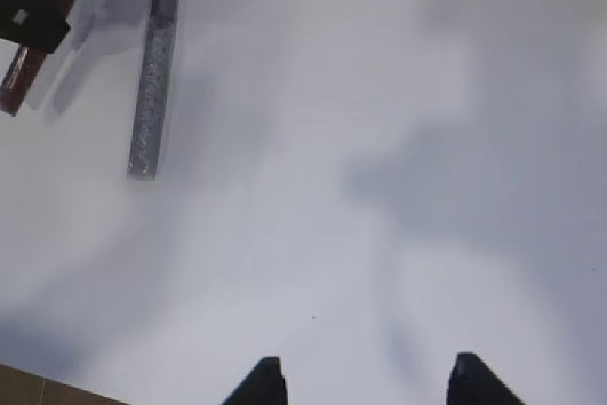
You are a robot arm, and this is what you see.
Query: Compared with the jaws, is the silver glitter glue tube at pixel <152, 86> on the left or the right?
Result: left
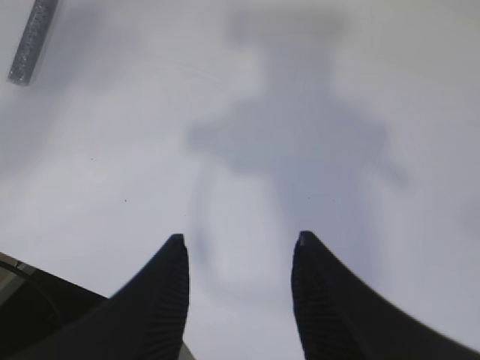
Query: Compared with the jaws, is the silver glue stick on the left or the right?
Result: left
